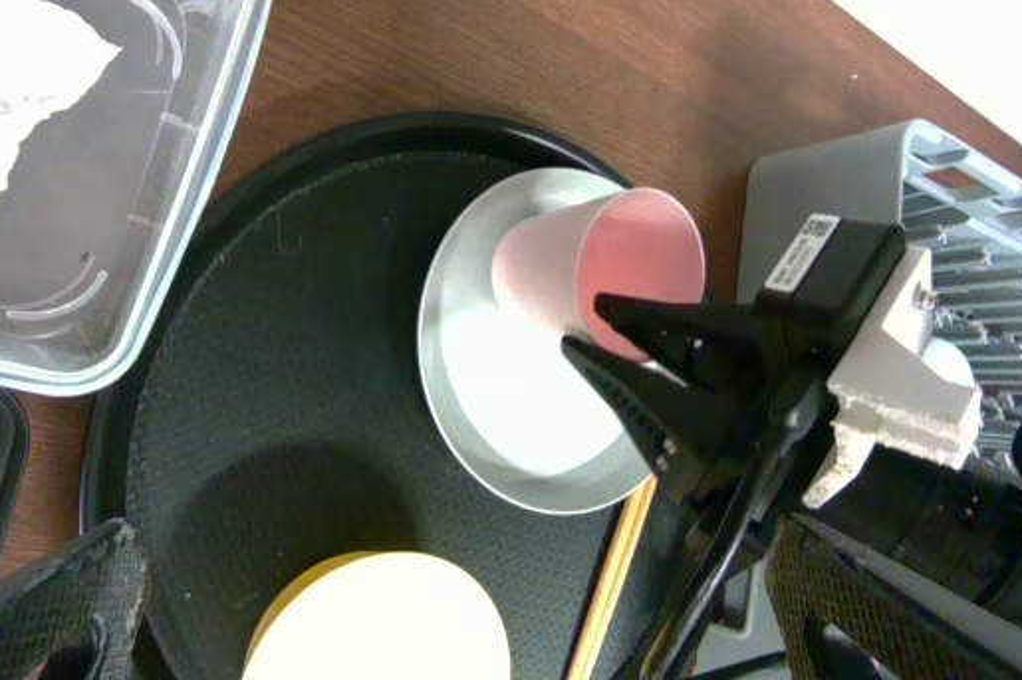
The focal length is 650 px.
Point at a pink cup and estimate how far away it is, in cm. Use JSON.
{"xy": [616, 244], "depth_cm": 29.9}
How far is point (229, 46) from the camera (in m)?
0.199
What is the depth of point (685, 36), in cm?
44.0
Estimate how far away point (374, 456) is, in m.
0.318
